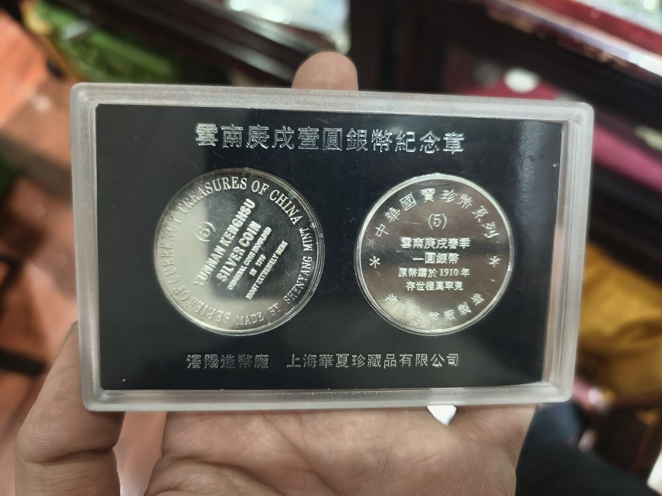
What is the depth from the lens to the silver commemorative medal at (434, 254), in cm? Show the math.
Edges: (435, 173), (435, 335)
Physical size parallel to the image plane ~ 4.0 cm
Size in pixels = 335 - 173 = 162 px
Focal length ~ 440 px
Depth = focal length * physical size / size in pixels = 440 * 4.0 / 162 = 10.9 cm
